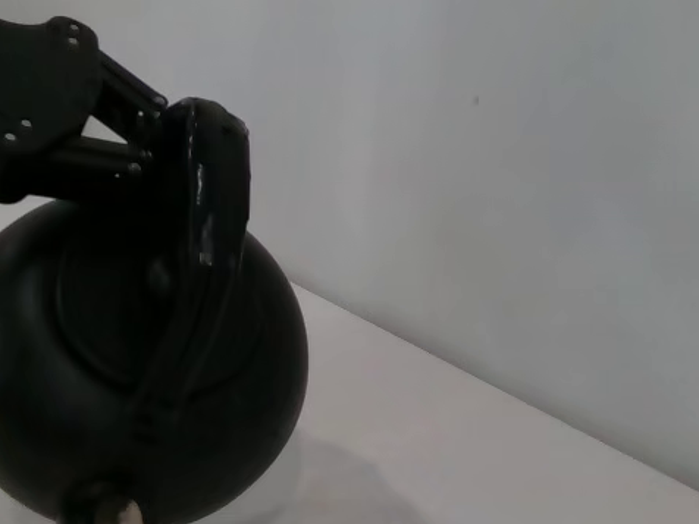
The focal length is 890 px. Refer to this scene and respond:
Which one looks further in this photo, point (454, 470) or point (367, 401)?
point (367, 401)

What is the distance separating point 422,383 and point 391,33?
0.650 feet

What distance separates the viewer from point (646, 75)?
15.10 inches

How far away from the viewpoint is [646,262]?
41.2 cm

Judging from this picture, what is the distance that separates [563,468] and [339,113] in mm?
246

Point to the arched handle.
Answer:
(207, 194)

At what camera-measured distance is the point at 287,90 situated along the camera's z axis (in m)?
0.575

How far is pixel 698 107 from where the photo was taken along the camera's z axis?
37.1 cm

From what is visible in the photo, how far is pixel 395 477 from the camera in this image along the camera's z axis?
1.404ft

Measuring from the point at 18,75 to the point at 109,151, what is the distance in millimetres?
34

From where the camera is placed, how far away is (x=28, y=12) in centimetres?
82.3

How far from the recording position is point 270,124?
0.600m

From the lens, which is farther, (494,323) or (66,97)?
(494,323)

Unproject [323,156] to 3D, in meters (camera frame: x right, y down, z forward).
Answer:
(-0.016, -0.068, 0.568)

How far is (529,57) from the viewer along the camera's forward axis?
0.425 metres

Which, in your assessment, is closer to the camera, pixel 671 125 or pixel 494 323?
pixel 671 125

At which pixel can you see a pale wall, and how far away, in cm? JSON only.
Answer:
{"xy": [552, 121], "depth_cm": 42.6}

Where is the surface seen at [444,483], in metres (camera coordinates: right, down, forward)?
(0.045, 0.106, 0.424)

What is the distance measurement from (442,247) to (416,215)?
0.026 metres
